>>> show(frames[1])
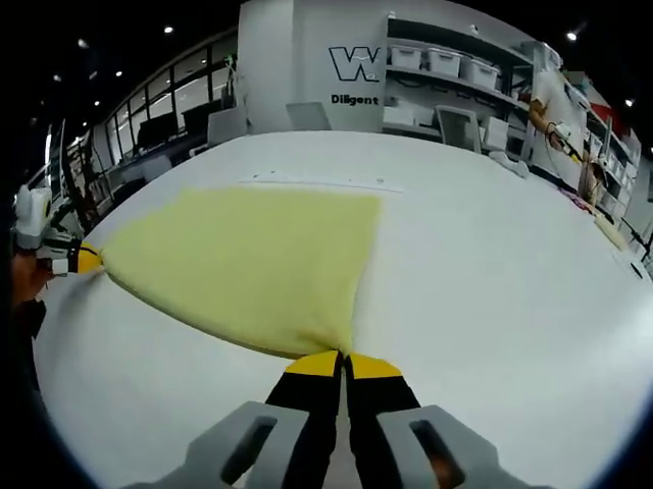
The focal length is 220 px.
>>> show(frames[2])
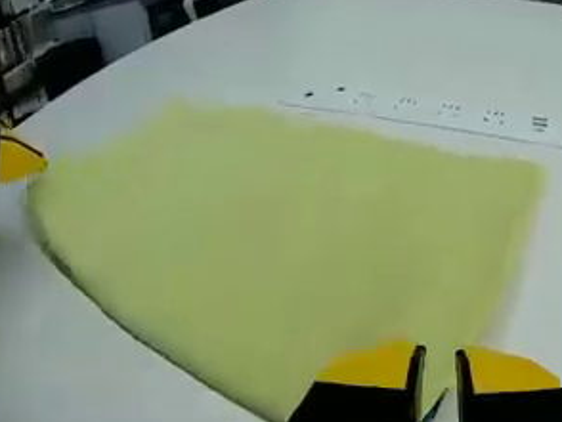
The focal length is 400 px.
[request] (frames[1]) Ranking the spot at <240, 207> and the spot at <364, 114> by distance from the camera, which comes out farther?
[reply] spot at <364, 114>
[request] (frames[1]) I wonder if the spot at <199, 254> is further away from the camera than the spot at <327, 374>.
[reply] Yes
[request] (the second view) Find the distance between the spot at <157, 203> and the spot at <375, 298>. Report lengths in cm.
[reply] 18.0
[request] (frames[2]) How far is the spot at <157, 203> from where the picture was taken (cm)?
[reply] 29.6
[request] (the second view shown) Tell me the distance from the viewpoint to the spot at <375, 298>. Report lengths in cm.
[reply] 19.3
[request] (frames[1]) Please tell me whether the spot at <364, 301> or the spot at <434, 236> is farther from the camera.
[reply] spot at <434, 236>
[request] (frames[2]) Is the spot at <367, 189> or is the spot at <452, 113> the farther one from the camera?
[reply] spot at <452, 113>
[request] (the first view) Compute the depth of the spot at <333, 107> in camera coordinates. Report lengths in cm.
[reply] 202.1
